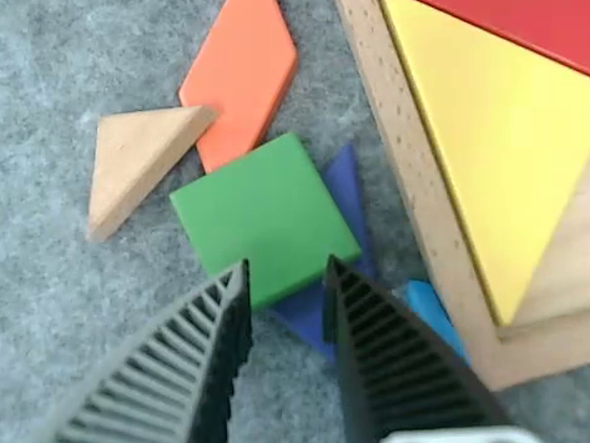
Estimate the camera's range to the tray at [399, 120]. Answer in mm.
From the viewpoint of this photo, the tray at [399, 120] is 149 millimeters away.
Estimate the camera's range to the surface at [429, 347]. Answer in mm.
From the viewpoint of this photo, the surface at [429, 347] is 100 millimeters away.
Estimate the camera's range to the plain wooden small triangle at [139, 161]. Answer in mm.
From the viewpoint of this photo, the plain wooden small triangle at [139, 161] is 153 millimeters away.
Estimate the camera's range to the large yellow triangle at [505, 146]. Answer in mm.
From the viewpoint of this photo, the large yellow triangle at [505, 146] is 144 millimeters away.
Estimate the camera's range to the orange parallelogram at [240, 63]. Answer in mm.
From the viewpoint of this photo, the orange parallelogram at [240, 63] is 156 millimeters away.
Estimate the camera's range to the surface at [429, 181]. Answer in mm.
From the viewpoint of this photo, the surface at [429, 181] is 145 millimeters away.
